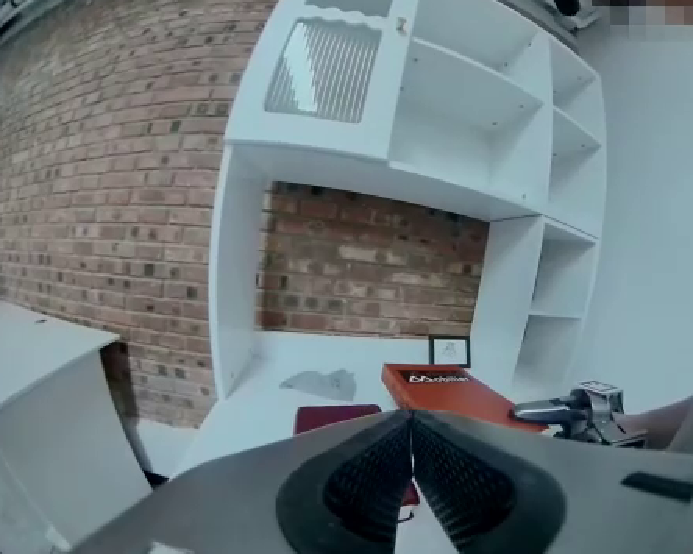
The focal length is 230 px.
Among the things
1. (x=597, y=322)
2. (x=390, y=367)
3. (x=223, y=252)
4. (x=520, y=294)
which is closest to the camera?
(x=390, y=367)

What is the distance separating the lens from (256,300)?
75.3cm

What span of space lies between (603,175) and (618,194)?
35.5cm

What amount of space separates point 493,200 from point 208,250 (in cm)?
82.1

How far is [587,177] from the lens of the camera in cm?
49.0

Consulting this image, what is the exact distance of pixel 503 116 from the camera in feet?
1.761

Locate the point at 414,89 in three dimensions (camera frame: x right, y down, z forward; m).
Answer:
(0.161, -0.538, 0.559)

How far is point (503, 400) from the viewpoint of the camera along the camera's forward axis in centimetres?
27.6

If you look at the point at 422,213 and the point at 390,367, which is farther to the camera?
the point at 422,213

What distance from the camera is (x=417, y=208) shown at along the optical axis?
736 millimetres

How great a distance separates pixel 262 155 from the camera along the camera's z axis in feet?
1.485

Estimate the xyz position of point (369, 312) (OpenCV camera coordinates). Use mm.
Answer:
(73, 119, 773)

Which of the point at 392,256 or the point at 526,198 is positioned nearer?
the point at 526,198

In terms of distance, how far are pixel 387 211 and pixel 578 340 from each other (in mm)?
754

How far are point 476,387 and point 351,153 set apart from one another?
45.8 cm

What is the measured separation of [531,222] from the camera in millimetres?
481

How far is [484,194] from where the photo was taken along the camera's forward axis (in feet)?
1.451

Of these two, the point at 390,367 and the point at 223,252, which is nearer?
the point at 390,367

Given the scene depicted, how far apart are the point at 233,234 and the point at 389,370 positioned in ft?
1.334

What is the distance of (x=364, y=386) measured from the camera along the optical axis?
22.43 inches

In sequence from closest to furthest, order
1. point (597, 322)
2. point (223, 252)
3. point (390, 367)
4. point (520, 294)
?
point (390, 367), point (223, 252), point (520, 294), point (597, 322)

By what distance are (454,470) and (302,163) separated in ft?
1.766

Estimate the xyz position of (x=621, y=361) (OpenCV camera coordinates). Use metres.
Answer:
(1.036, 0.319, 0.478)
